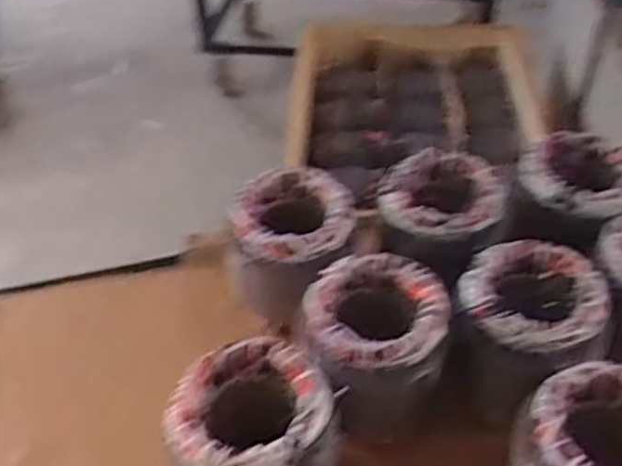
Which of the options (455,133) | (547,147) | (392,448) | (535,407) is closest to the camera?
(535,407)

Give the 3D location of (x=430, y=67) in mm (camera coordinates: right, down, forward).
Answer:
(389, -543, 2245)

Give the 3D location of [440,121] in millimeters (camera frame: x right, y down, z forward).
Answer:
(410, -356, 2179)

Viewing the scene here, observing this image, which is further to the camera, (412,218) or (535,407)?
(412,218)

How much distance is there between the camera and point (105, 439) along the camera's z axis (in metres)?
0.935

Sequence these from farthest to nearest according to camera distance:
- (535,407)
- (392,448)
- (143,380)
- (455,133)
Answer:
(455,133), (143,380), (392,448), (535,407)

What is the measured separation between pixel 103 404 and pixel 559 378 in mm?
611

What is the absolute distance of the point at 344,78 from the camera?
2030mm

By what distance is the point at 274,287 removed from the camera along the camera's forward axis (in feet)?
2.629

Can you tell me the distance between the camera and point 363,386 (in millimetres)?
653

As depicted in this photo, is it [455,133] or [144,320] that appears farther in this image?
[455,133]

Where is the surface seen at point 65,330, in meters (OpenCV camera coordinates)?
(-0.325, 0.129, 0.907)

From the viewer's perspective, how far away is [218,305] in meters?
0.943

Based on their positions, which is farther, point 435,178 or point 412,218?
point 435,178

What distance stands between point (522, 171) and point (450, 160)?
8.8 cm

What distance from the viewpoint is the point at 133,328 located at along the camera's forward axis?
93.1 centimetres

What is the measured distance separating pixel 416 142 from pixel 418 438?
138.8cm

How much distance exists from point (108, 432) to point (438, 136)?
1457mm

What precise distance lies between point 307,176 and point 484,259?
240mm

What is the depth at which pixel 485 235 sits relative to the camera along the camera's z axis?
77.7 centimetres

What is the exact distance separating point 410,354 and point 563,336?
148mm

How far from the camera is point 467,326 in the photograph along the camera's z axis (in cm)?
67.7

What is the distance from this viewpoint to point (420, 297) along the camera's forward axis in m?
0.682
